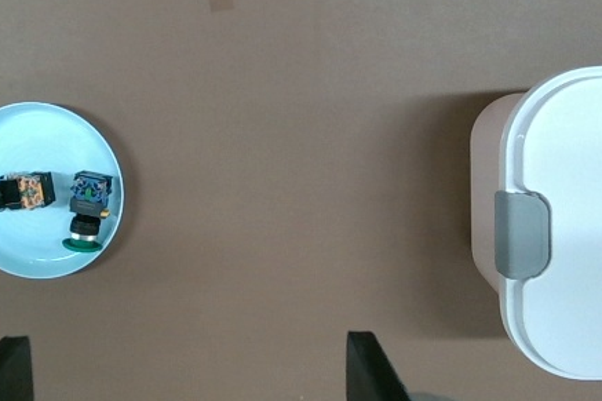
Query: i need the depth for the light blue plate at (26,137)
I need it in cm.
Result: About 55.8 centimeters.
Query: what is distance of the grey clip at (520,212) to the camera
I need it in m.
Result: About 0.383 meters.
